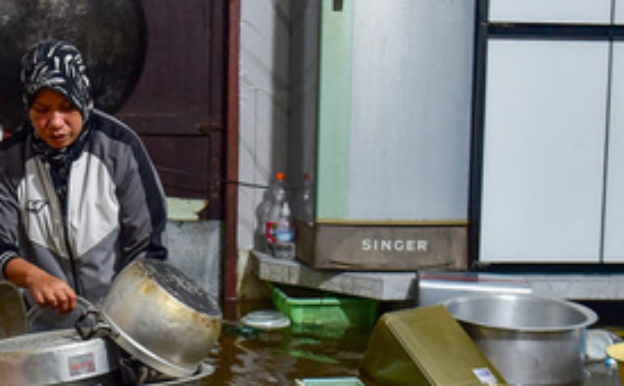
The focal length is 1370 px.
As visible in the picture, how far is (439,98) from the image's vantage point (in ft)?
20.5

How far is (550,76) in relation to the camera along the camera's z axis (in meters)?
6.23

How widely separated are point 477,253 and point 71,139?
2743mm

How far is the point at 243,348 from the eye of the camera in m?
5.85

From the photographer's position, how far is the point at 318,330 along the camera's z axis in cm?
626

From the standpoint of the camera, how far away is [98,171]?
13.5 feet

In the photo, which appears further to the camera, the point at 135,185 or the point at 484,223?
the point at 484,223

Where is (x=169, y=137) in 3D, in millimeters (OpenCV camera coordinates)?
(-721, -281, 6903)

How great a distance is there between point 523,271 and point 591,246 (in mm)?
321

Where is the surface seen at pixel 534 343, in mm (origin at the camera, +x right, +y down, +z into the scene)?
(833, 569, 5239)

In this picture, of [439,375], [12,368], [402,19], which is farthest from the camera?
[402,19]

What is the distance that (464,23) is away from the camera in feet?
20.5

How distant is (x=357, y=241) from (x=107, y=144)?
7.58 feet

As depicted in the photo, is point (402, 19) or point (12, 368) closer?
point (12, 368)

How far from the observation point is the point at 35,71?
392 cm

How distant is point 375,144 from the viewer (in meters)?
6.24

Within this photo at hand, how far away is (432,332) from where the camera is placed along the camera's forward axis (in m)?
5.14

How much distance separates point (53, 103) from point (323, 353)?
2207mm

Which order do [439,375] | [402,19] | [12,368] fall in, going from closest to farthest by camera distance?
[12,368] < [439,375] < [402,19]

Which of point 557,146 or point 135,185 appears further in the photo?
point 557,146

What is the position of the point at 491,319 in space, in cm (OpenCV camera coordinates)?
(73, 52, 568)

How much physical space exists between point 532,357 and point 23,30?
277cm

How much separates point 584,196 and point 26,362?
341 centimetres
